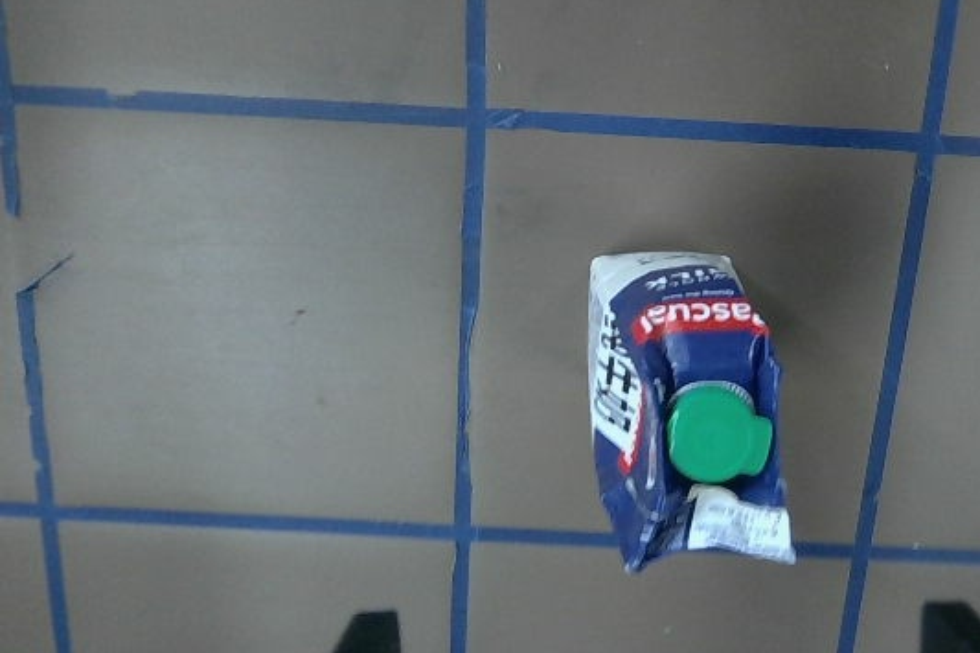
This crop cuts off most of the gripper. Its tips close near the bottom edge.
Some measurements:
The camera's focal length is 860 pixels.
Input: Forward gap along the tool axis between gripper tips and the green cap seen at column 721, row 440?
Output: 12.6 centimeters
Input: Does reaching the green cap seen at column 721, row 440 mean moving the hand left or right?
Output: right
